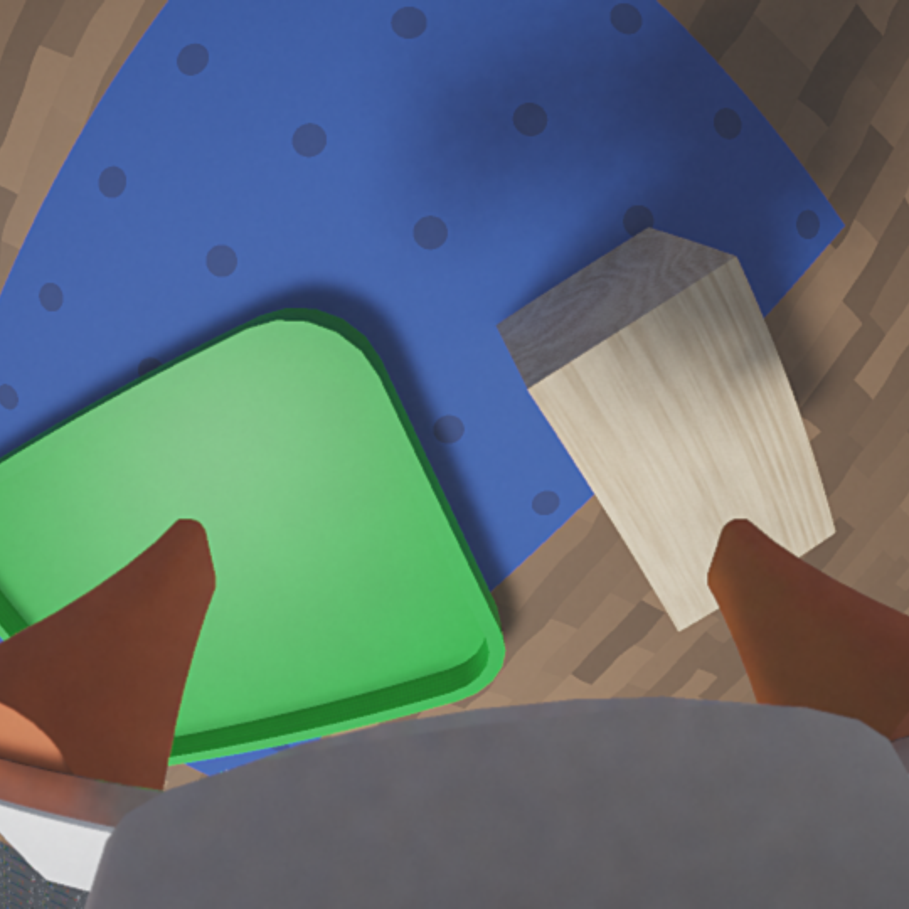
Question: Tell the distance of the fingers tips to the tray @ (278, 519). Tell me briefly.
Answer: About 12.9 centimeters straight-line.

Question: how far to the surface at (31, 61) from gripper tips in each direction
Tell me briefly.
Answer: 13.5 centimeters left, 11.0 centimeters up and 10.6 centimeters forward.

Question: how much do i slide the jaws over and up or down so they're lined up on the block @ (672, 408)
Tell me briefly.
Answer: It needs 5.2 centimeters right and 0.8 centimeters up.

Question: tool tip to the surface at (377, 4), in tool frame
Tell me briefly.
Answer: Roughly 2.0 centimeters left, 11.1 centimeters up and 10.6 centimeters forward.

Question: What left/right and up/down correction puts the surface at (335, 579) dead ahead of the jaws? Tell me briefly.
Answer: 4.1 centimeters left and 8.5 centimeters down, then it's aligned.

Question: Along the approach vector, what's the offset from the TCP to the block @ (672, 408)? Tell me briefly.
Answer: About 4.5 centimeters along the axis.

Question: Measured only along the gripper's pointing direction, how far away from the fingertips is the surface at (335, 579)? Tell me briefly.
Answer: 9.7 centimeters more.

